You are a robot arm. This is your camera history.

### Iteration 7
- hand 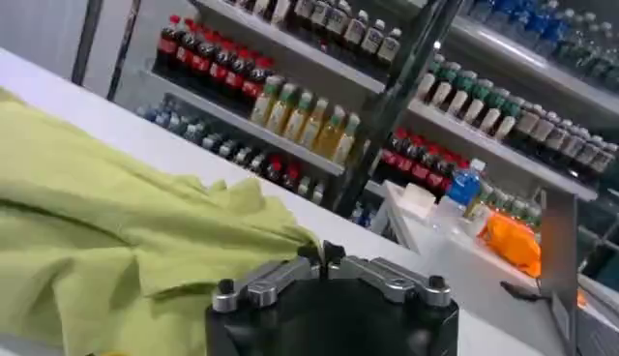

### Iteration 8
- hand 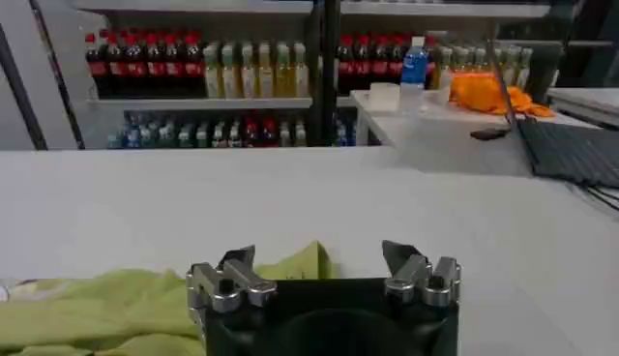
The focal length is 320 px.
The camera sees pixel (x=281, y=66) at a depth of 4.3 ft.
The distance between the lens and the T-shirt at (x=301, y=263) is 1.1 ft.
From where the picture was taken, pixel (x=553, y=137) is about 2.4 ft away.
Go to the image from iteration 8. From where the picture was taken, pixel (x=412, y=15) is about 4.8 ft away.
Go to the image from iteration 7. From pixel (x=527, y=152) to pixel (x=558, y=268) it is 3.0 ft.
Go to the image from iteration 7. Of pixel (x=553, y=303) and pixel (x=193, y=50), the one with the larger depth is pixel (x=193, y=50).
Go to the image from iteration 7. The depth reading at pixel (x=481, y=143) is 4.1 ft.
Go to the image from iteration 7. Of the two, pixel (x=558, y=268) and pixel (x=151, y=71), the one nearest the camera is pixel (x=558, y=268).
